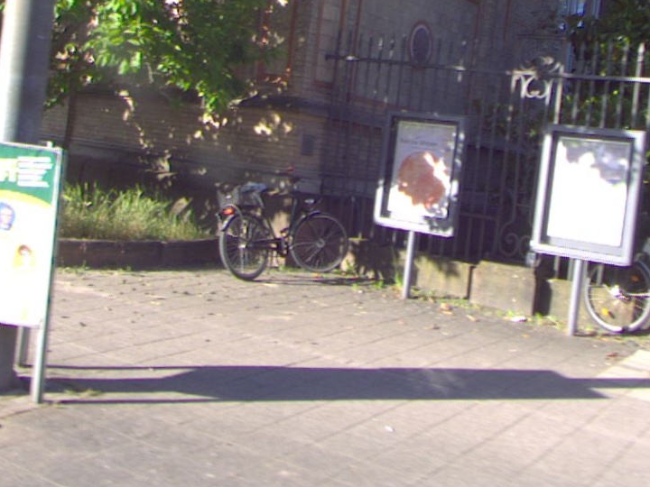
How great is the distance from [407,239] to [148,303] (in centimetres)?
336

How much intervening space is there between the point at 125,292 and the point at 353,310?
1.97 m

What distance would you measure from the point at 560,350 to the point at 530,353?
51 centimetres

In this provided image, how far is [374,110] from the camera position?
11191 mm

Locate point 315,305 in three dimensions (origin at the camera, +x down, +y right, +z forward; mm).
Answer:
(522, -86, 7939)

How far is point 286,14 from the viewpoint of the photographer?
33.0 ft

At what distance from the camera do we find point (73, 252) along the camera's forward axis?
8.27 meters

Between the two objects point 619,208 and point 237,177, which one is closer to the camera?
point 619,208

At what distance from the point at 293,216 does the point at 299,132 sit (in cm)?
100

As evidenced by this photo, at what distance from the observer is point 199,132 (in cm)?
1087

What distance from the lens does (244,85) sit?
9.28 metres

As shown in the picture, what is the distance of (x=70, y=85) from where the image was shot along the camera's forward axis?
974 centimetres

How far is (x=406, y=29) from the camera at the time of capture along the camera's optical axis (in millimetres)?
11610

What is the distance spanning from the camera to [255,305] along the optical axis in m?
7.69

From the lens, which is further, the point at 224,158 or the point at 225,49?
the point at 224,158

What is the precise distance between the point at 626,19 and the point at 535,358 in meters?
6.09

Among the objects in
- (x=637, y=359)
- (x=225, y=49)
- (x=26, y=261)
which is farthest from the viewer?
(x=225, y=49)

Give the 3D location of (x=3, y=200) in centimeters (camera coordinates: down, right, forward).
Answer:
(-21, -164, 452)

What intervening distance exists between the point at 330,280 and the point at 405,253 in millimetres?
879

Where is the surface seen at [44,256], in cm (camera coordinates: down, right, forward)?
(6, -142, 451)

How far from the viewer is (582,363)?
6.90 meters

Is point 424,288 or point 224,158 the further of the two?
point 224,158

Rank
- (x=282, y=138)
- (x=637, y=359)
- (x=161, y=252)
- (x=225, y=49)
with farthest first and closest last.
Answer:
(x=282, y=138), (x=161, y=252), (x=225, y=49), (x=637, y=359)
